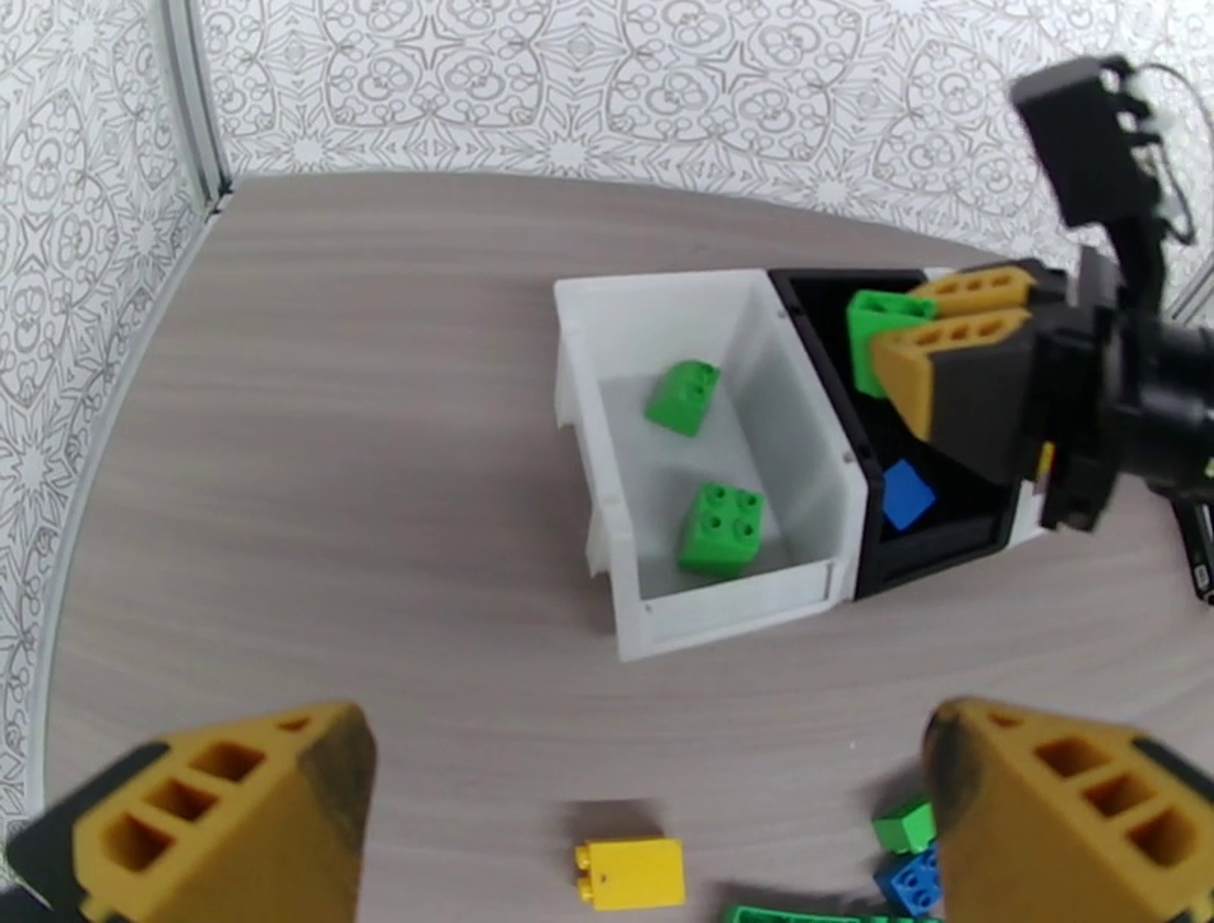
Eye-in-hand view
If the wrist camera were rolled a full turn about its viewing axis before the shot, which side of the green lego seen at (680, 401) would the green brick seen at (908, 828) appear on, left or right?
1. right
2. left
1
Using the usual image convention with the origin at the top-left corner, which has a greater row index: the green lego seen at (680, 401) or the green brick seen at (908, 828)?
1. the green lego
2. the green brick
2
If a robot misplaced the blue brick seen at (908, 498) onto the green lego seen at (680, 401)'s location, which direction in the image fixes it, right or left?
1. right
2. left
1
